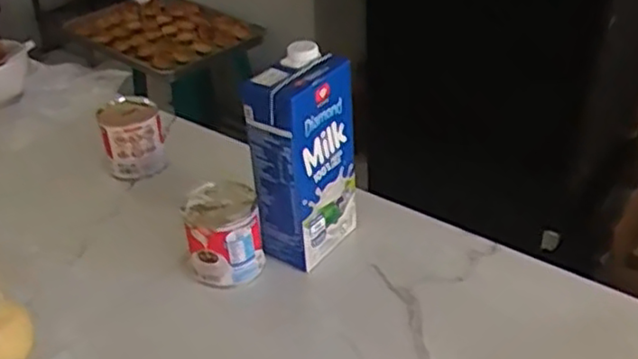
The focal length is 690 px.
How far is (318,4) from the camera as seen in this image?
1744 mm

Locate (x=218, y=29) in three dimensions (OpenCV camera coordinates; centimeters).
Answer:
(-26.1, -39.1, 180.0)

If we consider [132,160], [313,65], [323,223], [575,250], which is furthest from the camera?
[575,250]

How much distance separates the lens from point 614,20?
4.071 feet

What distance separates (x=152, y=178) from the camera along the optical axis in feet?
2.688

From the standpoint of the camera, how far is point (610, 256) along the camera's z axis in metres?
1.515

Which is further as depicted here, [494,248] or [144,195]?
[144,195]

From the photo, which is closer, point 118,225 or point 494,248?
point 494,248

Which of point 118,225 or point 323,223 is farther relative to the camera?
point 118,225

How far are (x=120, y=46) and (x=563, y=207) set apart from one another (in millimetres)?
1158

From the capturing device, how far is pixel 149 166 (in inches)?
31.69

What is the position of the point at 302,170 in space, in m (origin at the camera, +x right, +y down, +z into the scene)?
(-0.014, -0.008, 0.615)

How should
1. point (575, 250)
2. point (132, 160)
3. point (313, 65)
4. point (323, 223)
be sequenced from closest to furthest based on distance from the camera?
1. point (313, 65)
2. point (323, 223)
3. point (132, 160)
4. point (575, 250)

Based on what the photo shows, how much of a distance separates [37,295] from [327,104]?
335 millimetres

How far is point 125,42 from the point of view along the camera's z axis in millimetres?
1781

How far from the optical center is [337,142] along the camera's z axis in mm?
646

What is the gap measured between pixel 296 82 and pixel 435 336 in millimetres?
248

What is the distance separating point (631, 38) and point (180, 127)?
0.939 metres

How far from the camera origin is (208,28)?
1746 millimetres

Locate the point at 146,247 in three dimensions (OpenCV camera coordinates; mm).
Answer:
(-200, 79, 800)

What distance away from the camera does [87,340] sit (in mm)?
619

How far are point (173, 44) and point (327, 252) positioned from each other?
122.0 centimetres
